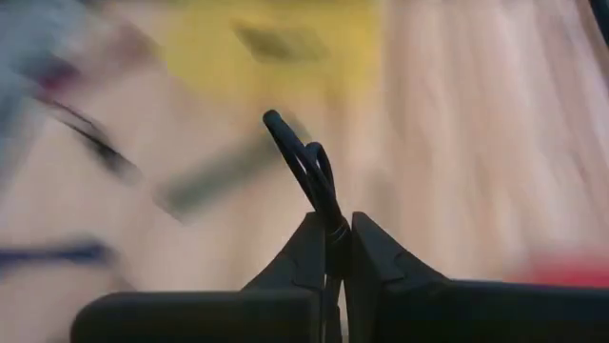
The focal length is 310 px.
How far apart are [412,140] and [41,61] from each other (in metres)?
0.561

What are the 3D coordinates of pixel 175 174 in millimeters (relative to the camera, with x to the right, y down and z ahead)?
(-147, 2, 358)

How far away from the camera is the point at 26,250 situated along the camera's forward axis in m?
0.338

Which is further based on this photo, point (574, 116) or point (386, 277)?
point (574, 116)

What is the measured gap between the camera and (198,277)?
30.4 cm

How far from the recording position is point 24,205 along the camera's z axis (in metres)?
0.364

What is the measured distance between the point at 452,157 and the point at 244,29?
1.096ft

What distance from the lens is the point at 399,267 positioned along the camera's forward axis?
67mm

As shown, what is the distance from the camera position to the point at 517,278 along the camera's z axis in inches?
10.77

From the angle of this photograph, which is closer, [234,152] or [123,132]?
[234,152]

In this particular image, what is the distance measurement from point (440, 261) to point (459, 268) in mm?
17

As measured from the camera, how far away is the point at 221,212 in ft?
1.088

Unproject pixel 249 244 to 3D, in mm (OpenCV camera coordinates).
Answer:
(-53, 72, 313)

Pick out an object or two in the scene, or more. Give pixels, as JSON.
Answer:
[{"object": "thin black cable", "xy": [309, 171]}]

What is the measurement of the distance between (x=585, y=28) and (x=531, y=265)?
1.045ft

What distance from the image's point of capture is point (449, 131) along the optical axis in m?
0.343

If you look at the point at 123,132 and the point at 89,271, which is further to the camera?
the point at 123,132

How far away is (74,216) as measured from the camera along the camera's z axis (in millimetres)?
350
